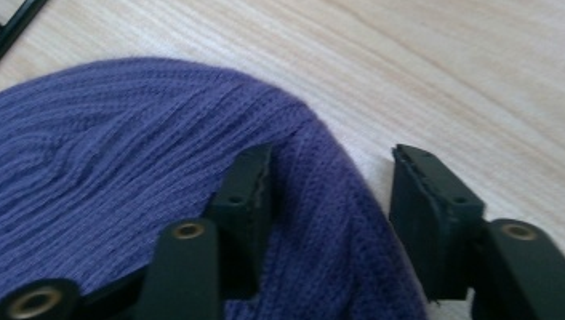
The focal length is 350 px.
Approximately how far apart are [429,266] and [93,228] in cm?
9.1

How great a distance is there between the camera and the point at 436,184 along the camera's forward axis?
0.074 metres

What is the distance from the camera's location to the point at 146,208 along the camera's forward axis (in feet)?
0.334

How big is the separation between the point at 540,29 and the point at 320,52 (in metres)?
0.077

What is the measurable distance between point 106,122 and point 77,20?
0.063m

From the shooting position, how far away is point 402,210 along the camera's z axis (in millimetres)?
86

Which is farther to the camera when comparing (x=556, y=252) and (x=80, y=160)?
(x=80, y=160)

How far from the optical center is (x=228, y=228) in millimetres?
71

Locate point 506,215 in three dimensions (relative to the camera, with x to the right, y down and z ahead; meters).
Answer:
(0.072, 0.018, 0.108)

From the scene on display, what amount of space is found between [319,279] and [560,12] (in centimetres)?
12.4

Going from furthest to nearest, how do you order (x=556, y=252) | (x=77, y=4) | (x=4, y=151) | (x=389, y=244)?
(x=77, y=4)
(x=4, y=151)
(x=389, y=244)
(x=556, y=252)

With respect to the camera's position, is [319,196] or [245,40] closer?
[319,196]

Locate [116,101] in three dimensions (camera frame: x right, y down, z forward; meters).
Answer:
(-0.052, -0.018, 0.111)

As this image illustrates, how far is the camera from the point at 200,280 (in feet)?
0.185

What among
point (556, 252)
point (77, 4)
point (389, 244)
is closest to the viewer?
point (556, 252)

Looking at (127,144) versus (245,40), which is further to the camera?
(245,40)

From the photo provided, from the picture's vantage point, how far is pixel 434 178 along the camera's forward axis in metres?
0.076

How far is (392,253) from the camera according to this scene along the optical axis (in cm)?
9.1

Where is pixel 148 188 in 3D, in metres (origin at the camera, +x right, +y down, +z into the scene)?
(-0.039, 0.008, 0.103)

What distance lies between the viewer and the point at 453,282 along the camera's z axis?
0.069 m

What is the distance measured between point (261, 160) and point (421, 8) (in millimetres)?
85

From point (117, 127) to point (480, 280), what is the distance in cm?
10.3

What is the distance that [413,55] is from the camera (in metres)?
0.120
